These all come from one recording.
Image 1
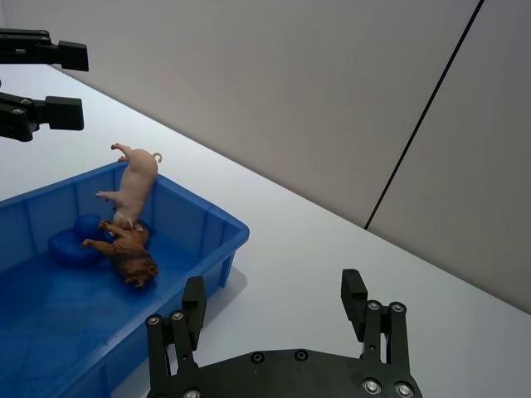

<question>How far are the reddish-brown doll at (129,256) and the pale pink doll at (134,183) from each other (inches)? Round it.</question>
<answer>about 3 inches</answer>
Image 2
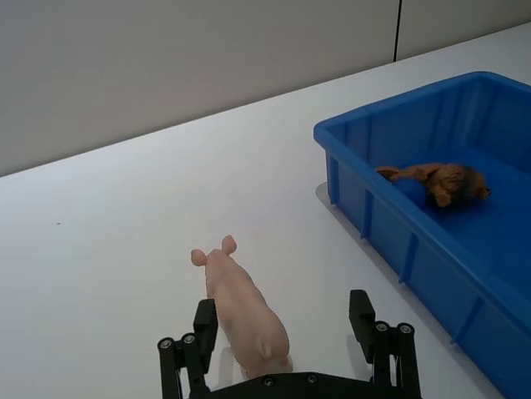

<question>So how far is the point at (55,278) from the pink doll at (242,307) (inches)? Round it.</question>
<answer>about 7 inches</answer>
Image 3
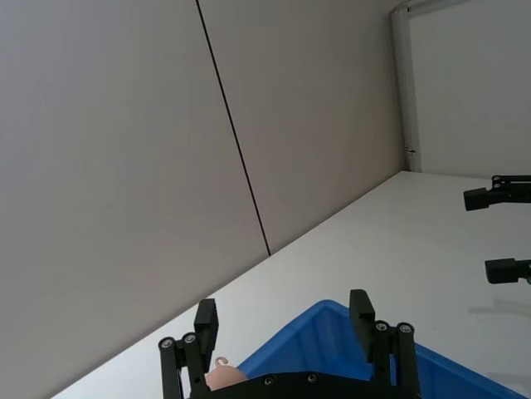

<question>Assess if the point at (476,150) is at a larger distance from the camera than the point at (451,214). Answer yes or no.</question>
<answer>yes</answer>
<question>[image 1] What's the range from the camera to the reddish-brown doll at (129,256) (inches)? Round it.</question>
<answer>about 12 inches</answer>
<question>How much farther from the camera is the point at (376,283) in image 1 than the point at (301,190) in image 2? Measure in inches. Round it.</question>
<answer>4 inches</answer>
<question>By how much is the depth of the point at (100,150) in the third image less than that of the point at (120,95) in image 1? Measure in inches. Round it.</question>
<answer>11 inches</answer>
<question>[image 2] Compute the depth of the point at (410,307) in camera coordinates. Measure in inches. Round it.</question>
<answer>about 8 inches</answer>
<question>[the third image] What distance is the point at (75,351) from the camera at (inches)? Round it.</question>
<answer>about 16 inches</answer>
